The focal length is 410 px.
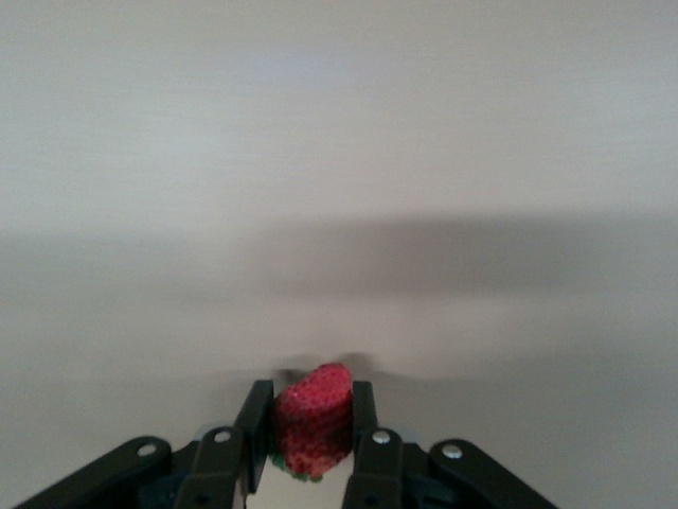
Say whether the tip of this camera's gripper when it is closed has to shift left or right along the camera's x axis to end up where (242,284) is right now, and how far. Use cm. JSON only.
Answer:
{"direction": "left", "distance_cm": 2.8}

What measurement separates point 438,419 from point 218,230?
113mm

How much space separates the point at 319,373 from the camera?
5.74 inches

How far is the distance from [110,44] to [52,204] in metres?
0.06

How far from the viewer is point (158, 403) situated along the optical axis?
0.17m

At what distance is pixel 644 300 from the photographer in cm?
15.1

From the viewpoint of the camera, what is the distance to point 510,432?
16.2 cm

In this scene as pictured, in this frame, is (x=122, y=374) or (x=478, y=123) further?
(x=122, y=374)

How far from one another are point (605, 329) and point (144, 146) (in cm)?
18.6

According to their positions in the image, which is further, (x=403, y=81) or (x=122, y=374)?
(x=122, y=374)

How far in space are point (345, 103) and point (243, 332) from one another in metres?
0.10

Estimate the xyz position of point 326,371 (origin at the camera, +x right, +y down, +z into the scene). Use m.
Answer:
(-0.005, 0.041, 0.147)

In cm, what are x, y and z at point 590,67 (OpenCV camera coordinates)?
(8.6, -6.5, 14.0)

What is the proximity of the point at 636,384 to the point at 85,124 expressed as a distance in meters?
0.23

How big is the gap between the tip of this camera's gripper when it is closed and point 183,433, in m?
0.06

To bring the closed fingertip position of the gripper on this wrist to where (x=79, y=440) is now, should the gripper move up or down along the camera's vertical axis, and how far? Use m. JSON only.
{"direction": "down", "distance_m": 0.019}

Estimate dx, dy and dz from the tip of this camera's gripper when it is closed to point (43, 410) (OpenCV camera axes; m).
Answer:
(-0.115, 0.006, 0.008)

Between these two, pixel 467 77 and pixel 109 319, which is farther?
pixel 109 319

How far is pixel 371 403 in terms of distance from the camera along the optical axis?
14.1cm

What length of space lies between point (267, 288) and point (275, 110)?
6.6 cm

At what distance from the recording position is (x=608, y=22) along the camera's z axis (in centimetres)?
13.8

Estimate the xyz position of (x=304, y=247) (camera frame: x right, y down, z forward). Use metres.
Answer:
(-0.014, -0.003, 0.155)

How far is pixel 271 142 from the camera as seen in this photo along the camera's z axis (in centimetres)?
15.0

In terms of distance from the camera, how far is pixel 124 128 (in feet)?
0.50

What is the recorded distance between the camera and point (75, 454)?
17.4 centimetres
